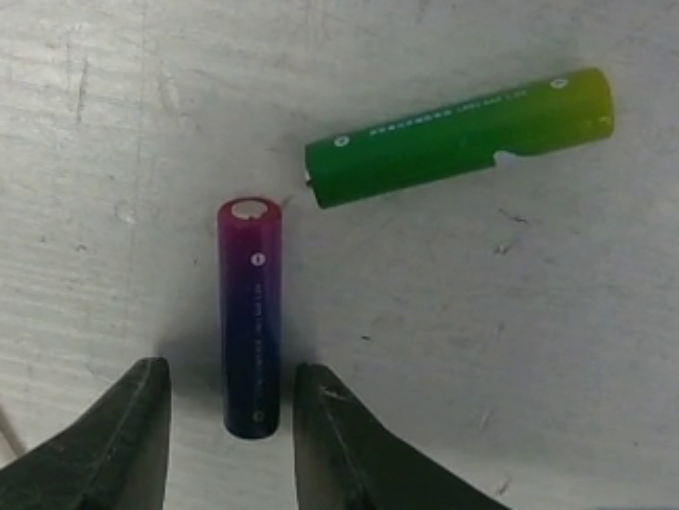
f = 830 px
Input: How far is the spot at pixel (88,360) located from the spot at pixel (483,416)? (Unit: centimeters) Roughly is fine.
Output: approximately 7 cm
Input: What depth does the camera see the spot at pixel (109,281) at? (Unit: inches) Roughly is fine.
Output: approximately 6 in
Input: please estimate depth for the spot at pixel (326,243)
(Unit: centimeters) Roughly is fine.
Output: approximately 14 cm
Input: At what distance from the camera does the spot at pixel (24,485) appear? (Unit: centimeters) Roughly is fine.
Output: approximately 8 cm
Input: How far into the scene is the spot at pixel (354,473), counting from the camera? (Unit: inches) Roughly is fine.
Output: approximately 4 in
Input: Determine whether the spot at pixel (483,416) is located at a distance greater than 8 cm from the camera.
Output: yes
